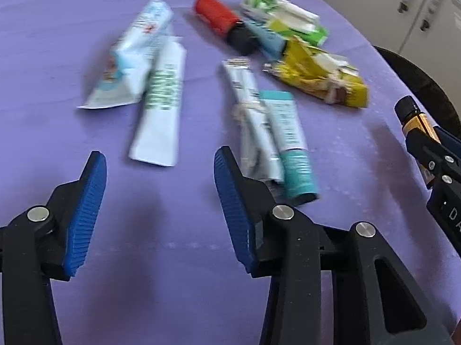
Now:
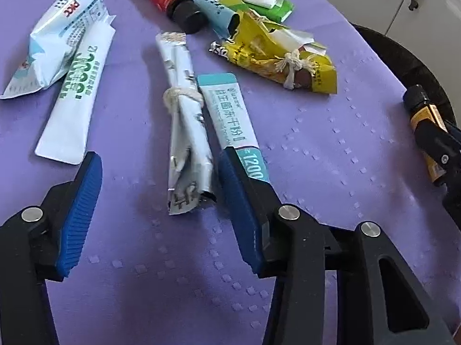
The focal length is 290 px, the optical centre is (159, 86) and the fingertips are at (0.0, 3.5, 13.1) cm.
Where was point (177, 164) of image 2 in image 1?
[247, 164]
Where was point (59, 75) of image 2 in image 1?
[143, 88]
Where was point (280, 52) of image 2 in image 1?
[322, 72]
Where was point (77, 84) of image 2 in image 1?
[161, 97]
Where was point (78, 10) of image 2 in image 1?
[155, 31]
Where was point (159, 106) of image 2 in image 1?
[230, 117]
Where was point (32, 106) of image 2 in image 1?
[118, 115]
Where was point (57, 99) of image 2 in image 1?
[143, 110]
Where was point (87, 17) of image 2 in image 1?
[161, 37]
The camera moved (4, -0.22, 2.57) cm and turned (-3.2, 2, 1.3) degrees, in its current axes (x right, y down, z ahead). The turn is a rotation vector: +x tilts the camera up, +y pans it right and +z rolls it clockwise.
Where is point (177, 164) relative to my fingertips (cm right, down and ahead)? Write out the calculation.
In image 1: (247, 164)
Lens distortion: too large to triangulate
Depth: about 12.4 cm
Right of the camera = (x - centre x) * depth / focal length = (177 - 159) * 12.4 / 290 = 0.8 cm
Down from the camera = (y - centre y) * depth / focal length = (164 - 86) * 12.4 / 290 = 3.3 cm
From the fingertips = (right, down, depth) - fingertips = (0.8, 3.3, 12.4) - (0.0, 3.5, 13.1) = (0.8, -0.2, -0.7) cm
Between the fingers? yes
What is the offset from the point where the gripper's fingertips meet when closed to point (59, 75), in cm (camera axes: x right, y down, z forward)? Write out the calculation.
In image 1: (143, 88)
Lens distortion: small
Corrected for the turn = (143, 88) rotated by (3.2, -2, -1.3) degrees = (133, 72)
Shift in x = 133 - 59 = 74 px
Pixels from centre = 133 - 159 = -26 px
Depth = (focal length * move right - pixels from centre * move ahead) / shift = (290 * 4 - (-26) * 2.57) / 74 = (1160 - (-66.82)) / 74 = 1226.82 / 74 = 16.6 cm
Right of the camera: about -6.0 cm
Down from the camera: about -0.7 cm
From the fingertips = (right, down, depth) - fingertips = (-6.0, -0.7, 16.6) - (0.0, 3.5, 13.1) = (-6.0, -4.2, 3.5) cm
Between the fingers? no
